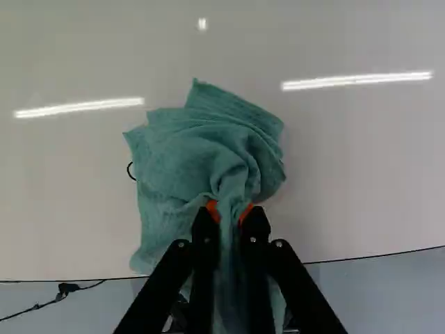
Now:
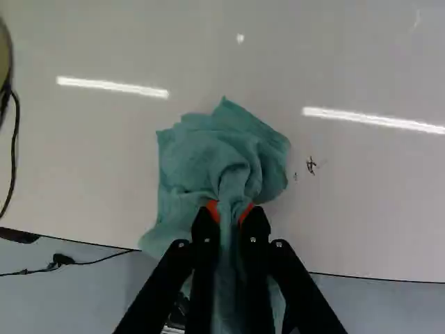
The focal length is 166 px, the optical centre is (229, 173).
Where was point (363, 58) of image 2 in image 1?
[248, 15]
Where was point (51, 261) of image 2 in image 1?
[58, 291]
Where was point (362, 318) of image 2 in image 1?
[369, 282]
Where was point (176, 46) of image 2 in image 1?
[46, 58]
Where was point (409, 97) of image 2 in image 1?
[312, 47]
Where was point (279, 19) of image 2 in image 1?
out of view
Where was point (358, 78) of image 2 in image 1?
[246, 41]
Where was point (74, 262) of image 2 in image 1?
[79, 288]
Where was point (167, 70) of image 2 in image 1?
[42, 86]
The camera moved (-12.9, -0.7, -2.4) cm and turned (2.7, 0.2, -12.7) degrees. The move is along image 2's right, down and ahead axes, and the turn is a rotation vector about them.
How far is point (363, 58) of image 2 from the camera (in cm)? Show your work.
In image 1: (248, 15)
Lens distortion: small
Without the rotation = (248, 15) rotated by (-2.7, -0.2, 12.7) degrees = (279, 37)
Shift in x = 279 - 363 = -84 px
Pixels from centre = 279 - 229 = 50 px
Depth = (focal length · move right - pixels from centre · move ahead) / shift = (166 · (-12.9) - 50 · (-2.4)) / (-84) = (-2141.4 - (-120)) / (-84) = -2021.4 / (-84) = 24.1 cm
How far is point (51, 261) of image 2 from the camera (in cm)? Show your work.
In image 1: (58, 291)
Lens distortion: too large to triangulate
Depth by eye ≈ 102.7 cm
